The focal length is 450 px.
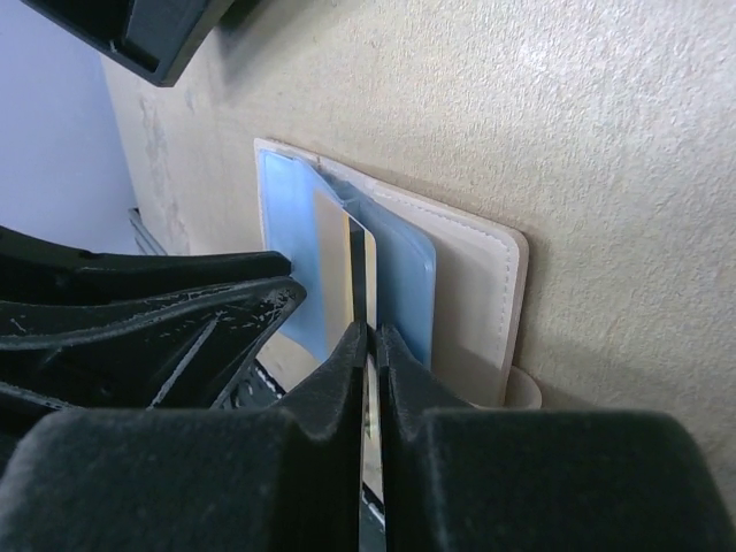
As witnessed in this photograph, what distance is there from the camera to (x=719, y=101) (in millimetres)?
72

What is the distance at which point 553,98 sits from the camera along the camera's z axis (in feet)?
0.31

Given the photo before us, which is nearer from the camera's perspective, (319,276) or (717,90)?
(717,90)

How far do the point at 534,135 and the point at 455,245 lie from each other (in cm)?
3.8

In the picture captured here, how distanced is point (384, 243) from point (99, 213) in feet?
2.03

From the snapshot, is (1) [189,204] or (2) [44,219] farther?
(2) [44,219]

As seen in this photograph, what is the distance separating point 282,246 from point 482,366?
0.371 ft

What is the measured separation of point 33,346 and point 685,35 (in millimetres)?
178

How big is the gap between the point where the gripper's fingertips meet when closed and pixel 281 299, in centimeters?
5.0

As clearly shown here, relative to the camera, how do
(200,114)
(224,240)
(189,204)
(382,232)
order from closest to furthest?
(382,232)
(200,114)
(224,240)
(189,204)

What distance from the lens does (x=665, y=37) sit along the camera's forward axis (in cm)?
7.5

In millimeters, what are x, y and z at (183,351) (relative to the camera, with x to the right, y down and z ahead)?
(-74, 26, 172)

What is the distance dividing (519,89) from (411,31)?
40mm

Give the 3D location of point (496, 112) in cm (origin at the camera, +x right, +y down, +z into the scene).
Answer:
(2.9, -4.1, 10.7)

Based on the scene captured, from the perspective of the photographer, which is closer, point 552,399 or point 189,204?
point 552,399

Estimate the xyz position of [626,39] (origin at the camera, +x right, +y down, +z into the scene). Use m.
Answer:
(0.045, -0.044, 0.080)

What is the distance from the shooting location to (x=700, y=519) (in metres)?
0.03

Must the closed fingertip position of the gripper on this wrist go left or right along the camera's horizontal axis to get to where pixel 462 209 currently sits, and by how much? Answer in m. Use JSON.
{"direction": "right", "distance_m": 0.025}

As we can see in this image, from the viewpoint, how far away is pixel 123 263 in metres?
0.18

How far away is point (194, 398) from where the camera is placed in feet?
0.60

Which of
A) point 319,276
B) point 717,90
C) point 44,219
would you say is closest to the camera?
point 717,90

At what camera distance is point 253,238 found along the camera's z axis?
27.0 cm

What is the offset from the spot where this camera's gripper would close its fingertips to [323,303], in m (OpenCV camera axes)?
(-0.020, -0.007, 0.035)

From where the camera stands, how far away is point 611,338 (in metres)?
0.10

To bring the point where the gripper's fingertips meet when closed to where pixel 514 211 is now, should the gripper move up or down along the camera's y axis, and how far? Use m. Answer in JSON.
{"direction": "up", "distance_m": 0.033}

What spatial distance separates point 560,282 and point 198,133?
0.899 ft

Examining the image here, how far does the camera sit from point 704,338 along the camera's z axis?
0.274 ft
